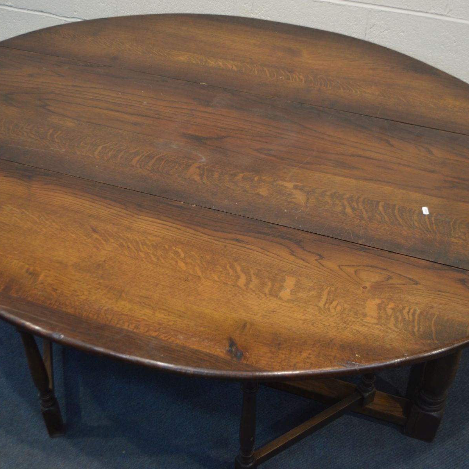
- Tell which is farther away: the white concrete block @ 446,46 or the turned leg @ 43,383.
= white concrete block
